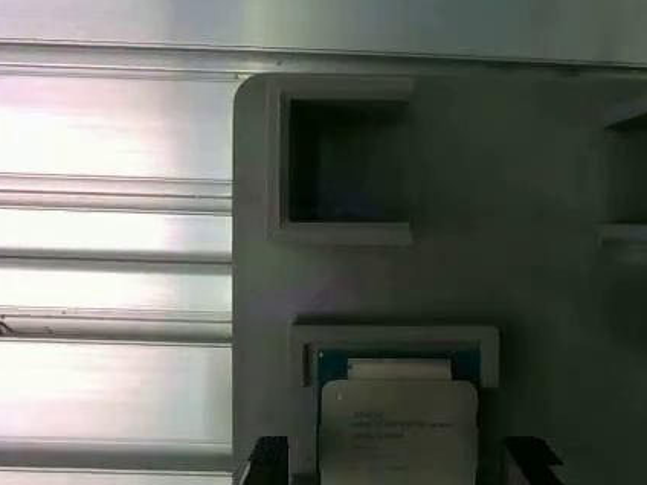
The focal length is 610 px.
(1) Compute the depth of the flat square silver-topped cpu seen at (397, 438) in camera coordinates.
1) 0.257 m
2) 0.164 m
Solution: 2
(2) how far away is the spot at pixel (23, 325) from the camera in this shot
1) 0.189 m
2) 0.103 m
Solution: 1
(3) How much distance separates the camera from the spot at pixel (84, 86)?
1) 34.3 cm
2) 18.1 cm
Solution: 2
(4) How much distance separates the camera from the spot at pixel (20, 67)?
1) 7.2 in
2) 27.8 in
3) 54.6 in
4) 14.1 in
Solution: 1
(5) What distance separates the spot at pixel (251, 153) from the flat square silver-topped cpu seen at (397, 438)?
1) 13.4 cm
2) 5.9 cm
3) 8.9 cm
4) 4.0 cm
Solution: 3
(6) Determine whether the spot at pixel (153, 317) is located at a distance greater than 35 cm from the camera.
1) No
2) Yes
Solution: 1
